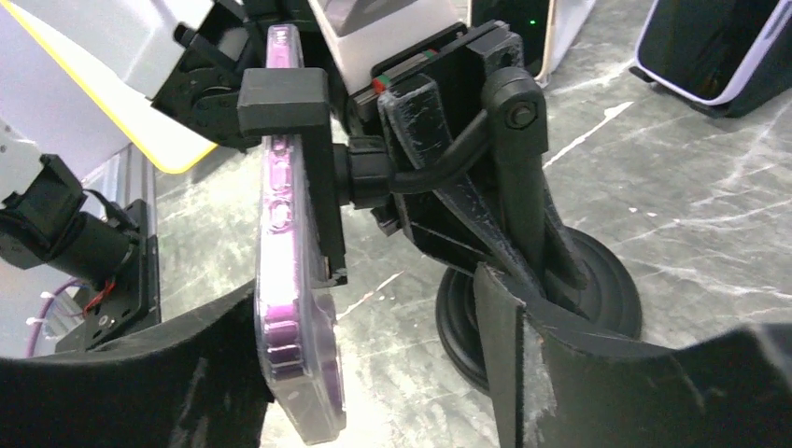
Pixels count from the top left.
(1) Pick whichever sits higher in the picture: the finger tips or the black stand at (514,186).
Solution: The black stand at (514,186) is higher in the picture.
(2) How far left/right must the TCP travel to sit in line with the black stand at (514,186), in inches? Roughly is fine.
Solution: It's 2 inches to the right.
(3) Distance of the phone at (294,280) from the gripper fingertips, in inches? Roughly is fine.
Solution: Estimated at 3 inches.
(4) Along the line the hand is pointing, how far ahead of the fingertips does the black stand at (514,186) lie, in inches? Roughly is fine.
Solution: 1 inch from the fingertips.
